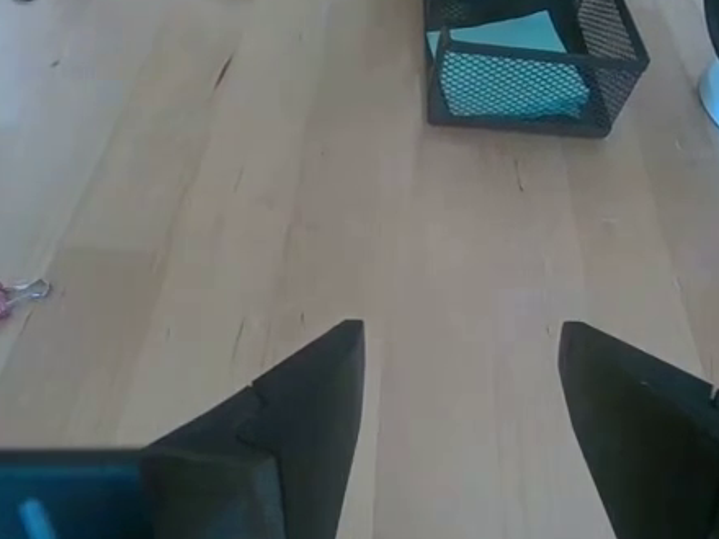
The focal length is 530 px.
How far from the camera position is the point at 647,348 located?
222 millimetres

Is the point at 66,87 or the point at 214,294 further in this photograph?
the point at 66,87

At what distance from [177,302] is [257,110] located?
119 mm

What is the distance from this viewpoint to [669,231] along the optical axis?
257 millimetres

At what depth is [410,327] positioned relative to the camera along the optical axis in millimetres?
225

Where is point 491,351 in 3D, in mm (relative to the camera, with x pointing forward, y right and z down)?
(220, 56, 35)

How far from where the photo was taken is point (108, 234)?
244 millimetres

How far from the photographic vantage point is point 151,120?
0.283 metres

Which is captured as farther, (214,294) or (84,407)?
(214,294)

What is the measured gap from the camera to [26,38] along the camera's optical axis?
0.312 m

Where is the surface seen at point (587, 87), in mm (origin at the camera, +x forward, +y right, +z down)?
(267, 119, -95)

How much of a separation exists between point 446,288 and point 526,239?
0.051 meters

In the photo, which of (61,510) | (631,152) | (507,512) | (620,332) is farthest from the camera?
(631,152)

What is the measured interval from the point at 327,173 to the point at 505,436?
0.150 metres

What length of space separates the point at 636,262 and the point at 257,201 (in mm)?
185

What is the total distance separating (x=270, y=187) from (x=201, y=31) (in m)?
0.128

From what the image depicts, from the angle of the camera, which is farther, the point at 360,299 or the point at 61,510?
the point at 360,299

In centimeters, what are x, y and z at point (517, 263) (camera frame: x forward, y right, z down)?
(24.4, 7.4, -0.3)

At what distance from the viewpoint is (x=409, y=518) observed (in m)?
0.185

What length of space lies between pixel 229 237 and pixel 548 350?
149mm

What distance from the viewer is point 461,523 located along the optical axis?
18.4 centimetres

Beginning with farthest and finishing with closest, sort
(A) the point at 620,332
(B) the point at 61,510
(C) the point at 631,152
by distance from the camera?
(C) the point at 631,152, (A) the point at 620,332, (B) the point at 61,510

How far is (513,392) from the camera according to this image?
0.210m
